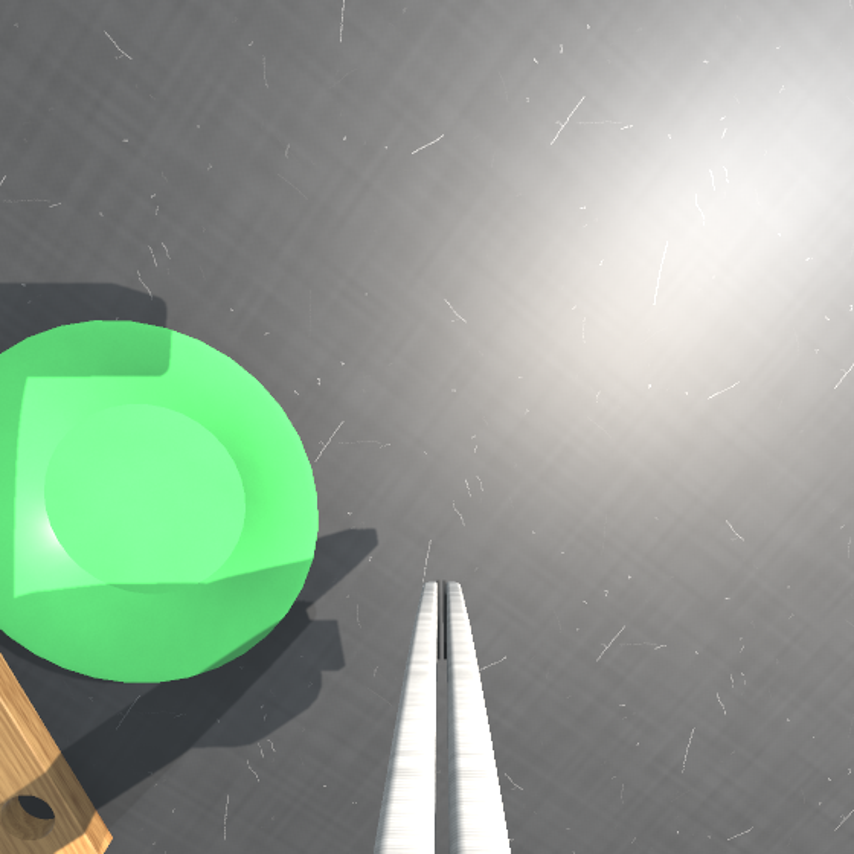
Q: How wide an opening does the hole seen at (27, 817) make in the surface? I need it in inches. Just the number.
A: 1
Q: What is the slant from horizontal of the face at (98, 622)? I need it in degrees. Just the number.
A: 22
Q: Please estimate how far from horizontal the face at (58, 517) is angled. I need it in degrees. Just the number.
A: 0
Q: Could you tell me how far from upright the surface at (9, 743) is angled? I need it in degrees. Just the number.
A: 90
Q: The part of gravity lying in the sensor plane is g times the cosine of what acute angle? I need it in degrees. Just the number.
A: 80
